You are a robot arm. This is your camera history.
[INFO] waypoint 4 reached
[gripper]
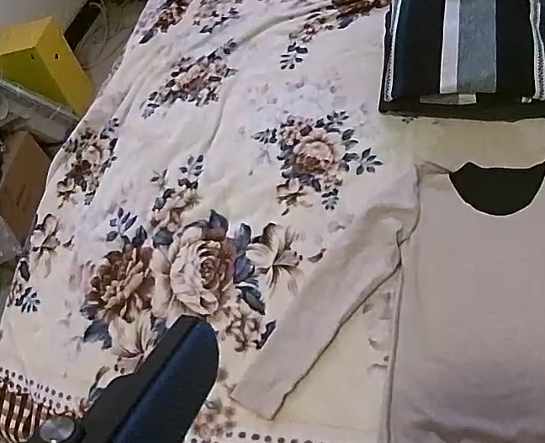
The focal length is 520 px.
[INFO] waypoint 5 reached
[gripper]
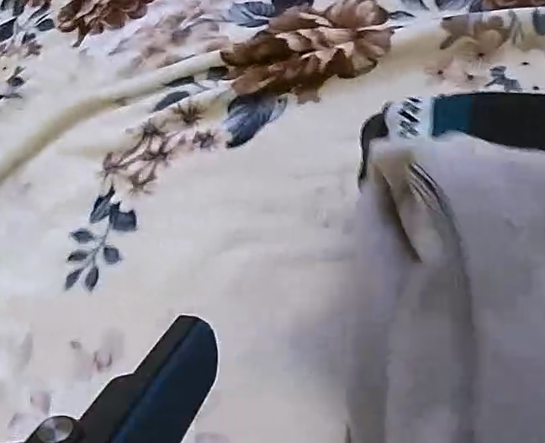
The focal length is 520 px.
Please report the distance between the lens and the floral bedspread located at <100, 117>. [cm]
The camera is 43.9cm from the floral bedspread located at <100, 117>.
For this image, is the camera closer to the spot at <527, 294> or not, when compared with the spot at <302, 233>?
Yes
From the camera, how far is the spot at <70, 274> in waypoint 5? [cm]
I'd say 37.0cm.
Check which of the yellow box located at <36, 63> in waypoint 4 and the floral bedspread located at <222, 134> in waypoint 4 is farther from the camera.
I think the yellow box.
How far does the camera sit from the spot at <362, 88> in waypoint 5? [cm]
39.4cm from the camera.
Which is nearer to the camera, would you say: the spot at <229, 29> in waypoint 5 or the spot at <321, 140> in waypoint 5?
The spot at <321, 140> in waypoint 5 is in front.
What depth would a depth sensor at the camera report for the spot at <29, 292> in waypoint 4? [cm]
Approximately 93.7cm.
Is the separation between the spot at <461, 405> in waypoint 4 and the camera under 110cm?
Yes
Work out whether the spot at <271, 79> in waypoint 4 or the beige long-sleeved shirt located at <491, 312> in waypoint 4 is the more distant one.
The spot at <271, 79> in waypoint 4 is further.
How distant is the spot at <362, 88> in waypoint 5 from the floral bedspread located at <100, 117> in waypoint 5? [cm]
Close to 23.1cm.
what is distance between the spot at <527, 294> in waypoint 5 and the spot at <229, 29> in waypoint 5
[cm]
That's roughly 39.3cm.
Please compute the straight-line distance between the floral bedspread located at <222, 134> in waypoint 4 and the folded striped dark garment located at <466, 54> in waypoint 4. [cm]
Best guess: 48.3cm.
